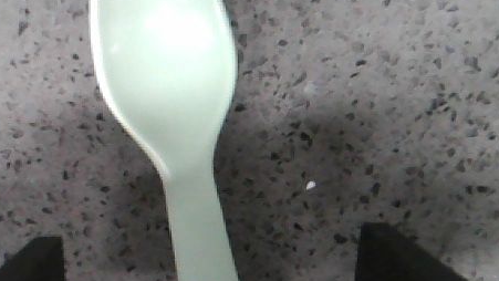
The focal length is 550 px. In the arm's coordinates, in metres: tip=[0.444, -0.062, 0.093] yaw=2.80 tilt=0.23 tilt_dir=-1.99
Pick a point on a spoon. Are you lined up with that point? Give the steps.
Spoon: pixel (165, 60)
Spot straight below the gripper: (206, 241)
Offset right in the image ≈ -0.010 m
Offset up in the image ≈ 0.044 m
Image right, in the arm's axes = (cos(yaw), sin(yaw)) = (cos(2.80), sin(2.80)) = (-0.942, 0.335)
Image up, in the arm's axes = (-sin(yaw), cos(yaw)) = (-0.335, -0.942)
Move = offset right × image right + offset up × image up = -0.010 × (-0.942, 0.335) + 0.044 × (-0.335, -0.942) = (-0.005, -0.045) m
Goal = tip + move = (0.444, -0.062) + (-0.005, -0.045) = (0.439, -0.107) m
Distance to move = √((-0.005)² + (-0.045)²) = 0.045 m
Lined up (within 0.02 m)? 0.045 ≥ 0.02, so no
